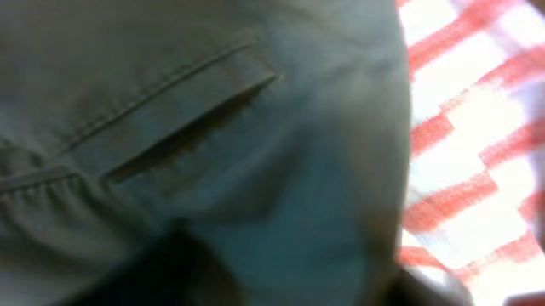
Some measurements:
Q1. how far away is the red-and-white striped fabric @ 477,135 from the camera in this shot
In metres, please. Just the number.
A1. 0.112

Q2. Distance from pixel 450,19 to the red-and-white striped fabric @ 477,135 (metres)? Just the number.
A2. 0.049

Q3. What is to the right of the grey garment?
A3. A white material with a red pattern is to the right of the grey garment.

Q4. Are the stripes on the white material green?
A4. No, the stripes on the white material are red.

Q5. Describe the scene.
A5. A blurry close-up shows a dark grey-green garment with a stitched pocket-like opening filling most of the view. A white surface with red stripes is visible on the right. Dark, out-of-focus shapes appear along the bottom edge.

